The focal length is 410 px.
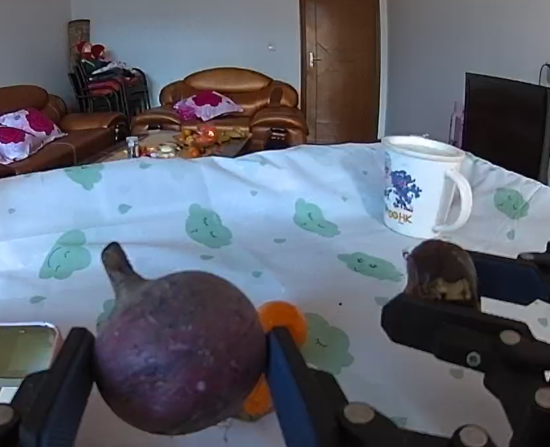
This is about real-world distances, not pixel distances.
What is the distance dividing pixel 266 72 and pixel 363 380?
4.237 meters

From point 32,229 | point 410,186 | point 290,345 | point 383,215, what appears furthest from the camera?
point 383,215

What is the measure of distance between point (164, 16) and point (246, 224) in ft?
13.963

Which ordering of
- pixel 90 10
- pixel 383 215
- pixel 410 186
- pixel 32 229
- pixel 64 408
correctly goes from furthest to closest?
pixel 90 10
pixel 383 215
pixel 410 186
pixel 32 229
pixel 64 408

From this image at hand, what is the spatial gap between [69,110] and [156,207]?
401.4cm

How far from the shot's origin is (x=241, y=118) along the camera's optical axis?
134.87 inches

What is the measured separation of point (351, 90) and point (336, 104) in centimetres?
23.9

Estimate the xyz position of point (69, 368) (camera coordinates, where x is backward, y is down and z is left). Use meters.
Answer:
(-0.083, 0.035, 0.048)

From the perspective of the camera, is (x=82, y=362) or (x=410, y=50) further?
(x=410, y=50)

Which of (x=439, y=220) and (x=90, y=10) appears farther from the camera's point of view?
(x=90, y=10)

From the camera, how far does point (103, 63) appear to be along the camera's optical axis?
3.683m

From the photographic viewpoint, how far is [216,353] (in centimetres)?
9.5

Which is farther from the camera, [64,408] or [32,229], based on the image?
[32,229]

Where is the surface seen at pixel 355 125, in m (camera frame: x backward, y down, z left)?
(-4.345, -1.061, -0.919)

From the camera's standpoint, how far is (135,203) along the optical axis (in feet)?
1.305

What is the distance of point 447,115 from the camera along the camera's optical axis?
110.89 inches

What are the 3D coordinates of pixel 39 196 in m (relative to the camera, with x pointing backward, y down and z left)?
(-0.360, -0.029, 0.236)

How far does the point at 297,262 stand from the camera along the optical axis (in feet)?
1.180

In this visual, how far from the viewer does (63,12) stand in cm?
363.1

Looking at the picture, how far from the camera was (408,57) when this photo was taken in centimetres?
347.9

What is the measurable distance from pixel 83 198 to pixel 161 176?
0.087 m

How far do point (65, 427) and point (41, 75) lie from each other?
4290mm

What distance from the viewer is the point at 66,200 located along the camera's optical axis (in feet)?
1.210
